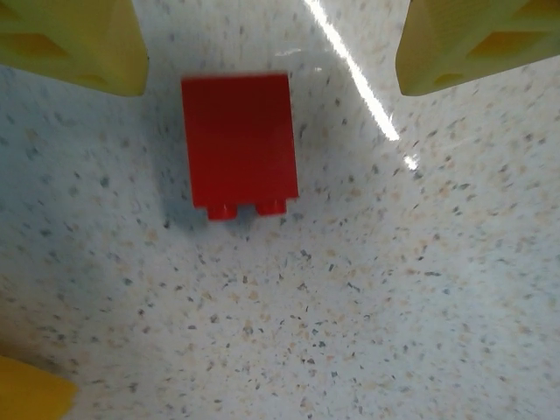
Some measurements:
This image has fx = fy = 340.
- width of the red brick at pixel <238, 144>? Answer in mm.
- Roughly 32 mm
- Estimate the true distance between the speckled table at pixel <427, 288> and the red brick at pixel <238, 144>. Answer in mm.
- Roughly 100 mm
